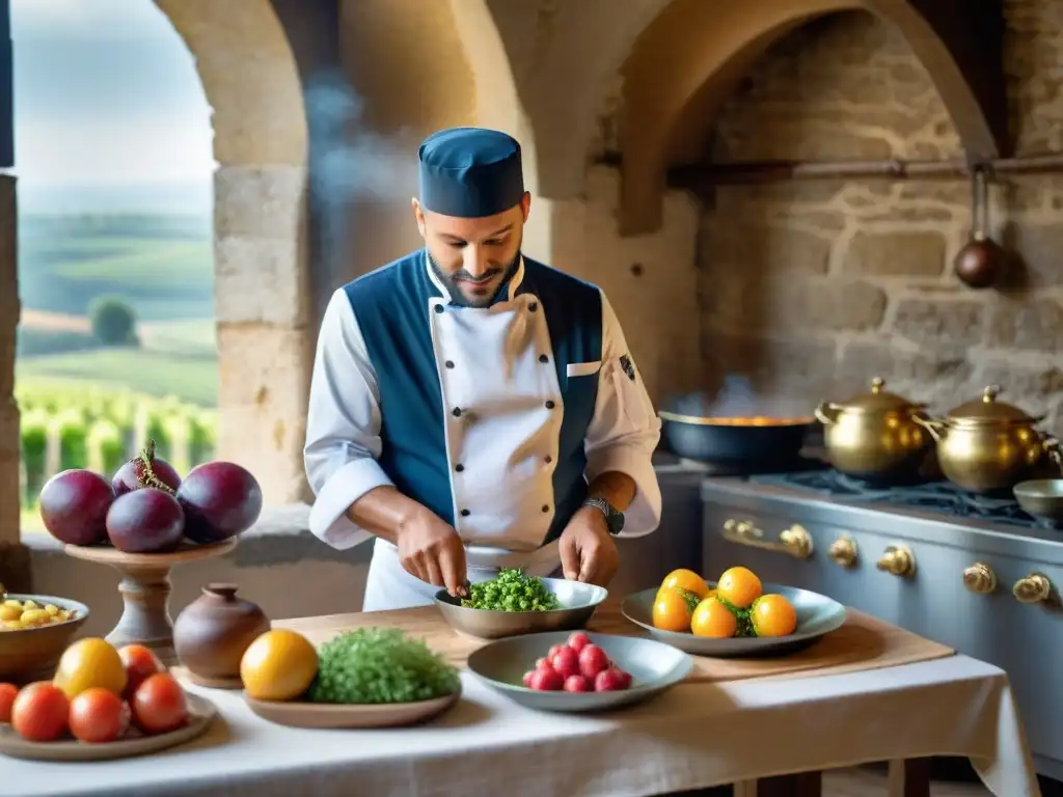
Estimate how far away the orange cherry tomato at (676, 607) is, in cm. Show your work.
Endpoints: (652, 605), (696, 605)
Real span ~ 7.4 cm
Span in the image = 696 - 652 = 44 px
Focal length ~ 1390 px
Distance from the camera = focal length * real span / span in the image = 1390 * 7.4 / 44 = 233.8 cm
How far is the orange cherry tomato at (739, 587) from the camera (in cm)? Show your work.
Endpoints: (716, 589), (762, 589)
Real span ~ 7.9 cm
Span in the image = 762 - 716 = 46 px
Distance from the camera = focal length * real span / span in the image = 1390 * 7.9 / 46 = 238.7 cm
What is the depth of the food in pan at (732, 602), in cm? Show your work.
Endpoints: (651, 609), (795, 606)
Real span ~ 24.3 cm
Span in the image = sqrt((795 - 651)**2 + (609 - 606)**2) = 144 px
Distance from the camera = focal length * real span / span in the image = 1390 * 24.3 / 144 = 234.6 cm
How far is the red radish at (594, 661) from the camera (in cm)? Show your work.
Endpoints: (580, 671), (604, 651)
Real span ~ 4.6 cm
Span in the image = sqrt((604 - 580)**2 + (671 - 651)**2) = 31 px
Distance from the camera = focal length * real span / span in the image = 1390 * 4.6 / 31 = 206.3 cm
